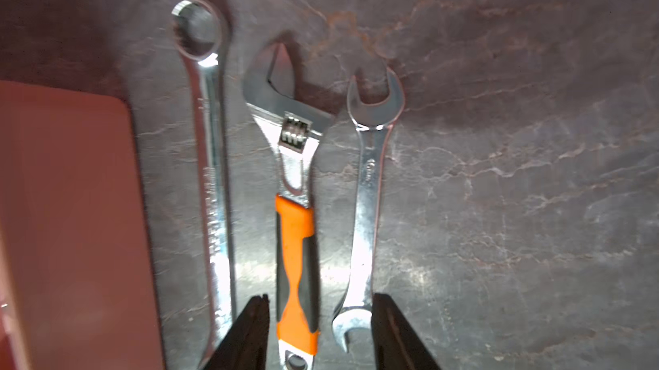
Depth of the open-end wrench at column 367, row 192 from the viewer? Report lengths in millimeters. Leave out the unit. 168
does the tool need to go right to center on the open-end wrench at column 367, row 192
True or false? True.
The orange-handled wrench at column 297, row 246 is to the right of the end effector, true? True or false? False.
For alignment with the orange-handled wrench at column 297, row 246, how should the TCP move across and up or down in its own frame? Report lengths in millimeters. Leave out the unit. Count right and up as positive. (-13, -35)
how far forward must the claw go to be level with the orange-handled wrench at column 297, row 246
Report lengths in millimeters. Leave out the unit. 67
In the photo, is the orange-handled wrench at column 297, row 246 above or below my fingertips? Above.
